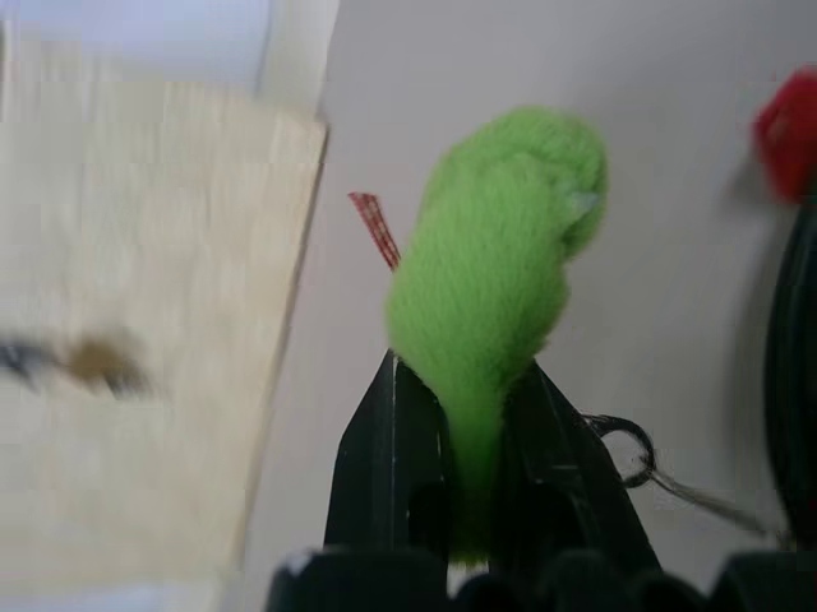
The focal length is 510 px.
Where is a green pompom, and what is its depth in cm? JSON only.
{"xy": [512, 207], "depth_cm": 6.5}
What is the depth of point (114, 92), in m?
0.27
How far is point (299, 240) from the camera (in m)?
0.33
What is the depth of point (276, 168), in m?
0.32
